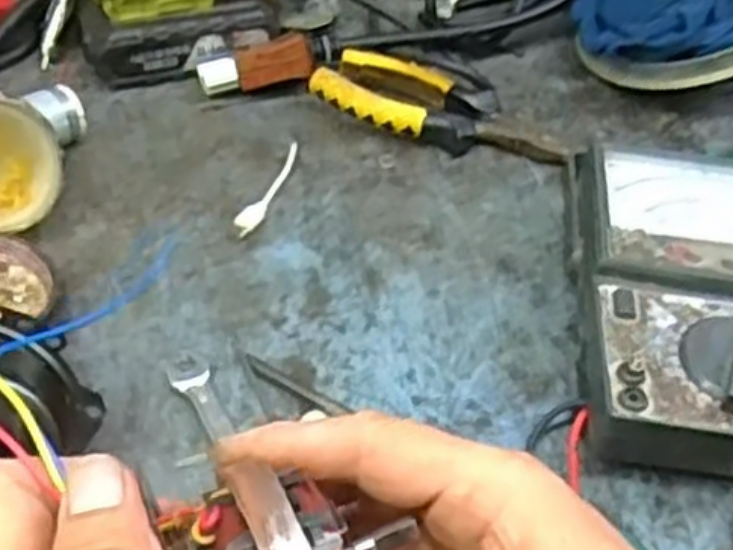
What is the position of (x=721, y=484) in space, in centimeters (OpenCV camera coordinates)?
(14.3, 8.4, 40.3)

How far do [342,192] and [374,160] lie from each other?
0.031m

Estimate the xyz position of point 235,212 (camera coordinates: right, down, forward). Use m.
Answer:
(-0.064, -0.030, 0.499)

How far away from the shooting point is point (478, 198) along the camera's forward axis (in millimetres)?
522

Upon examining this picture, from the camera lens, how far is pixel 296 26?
0.589 meters

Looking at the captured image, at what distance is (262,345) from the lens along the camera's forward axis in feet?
1.445

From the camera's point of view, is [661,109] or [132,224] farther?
[661,109]

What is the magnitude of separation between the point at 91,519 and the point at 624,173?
323 millimetres

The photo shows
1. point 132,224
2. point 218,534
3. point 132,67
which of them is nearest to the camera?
point 218,534

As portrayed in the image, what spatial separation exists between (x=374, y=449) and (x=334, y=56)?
330 millimetres

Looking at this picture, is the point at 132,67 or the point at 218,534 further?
the point at 132,67

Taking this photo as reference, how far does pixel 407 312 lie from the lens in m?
0.463

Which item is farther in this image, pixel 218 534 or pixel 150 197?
pixel 150 197

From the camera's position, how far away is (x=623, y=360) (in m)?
0.396

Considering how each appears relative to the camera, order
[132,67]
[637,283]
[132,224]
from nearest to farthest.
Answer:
1. [637,283]
2. [132,224]
3. [132,67]

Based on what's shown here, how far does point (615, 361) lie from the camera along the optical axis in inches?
15.59

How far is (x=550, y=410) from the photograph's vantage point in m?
0.421

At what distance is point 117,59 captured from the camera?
0.547 metres

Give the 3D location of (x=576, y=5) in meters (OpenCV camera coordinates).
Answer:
(0.124, -0.159, 0.613)

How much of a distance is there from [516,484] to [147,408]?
0.191 metres

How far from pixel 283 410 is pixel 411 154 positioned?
0.181 m

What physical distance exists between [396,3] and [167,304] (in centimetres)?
28.7

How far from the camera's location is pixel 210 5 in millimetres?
565
